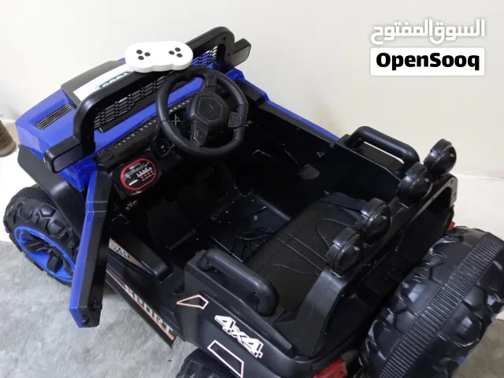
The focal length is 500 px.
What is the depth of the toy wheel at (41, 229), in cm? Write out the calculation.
Edge pixels: (9, 202), (71, 281)
Real size ≈ 28.5 cm
Size in pixels = √((71 - 9)² + (281 - 202)²) = 100 px
Depth = focal length × real size / size in pixels = 500 × 28.5 / 100 = 142.5 cm
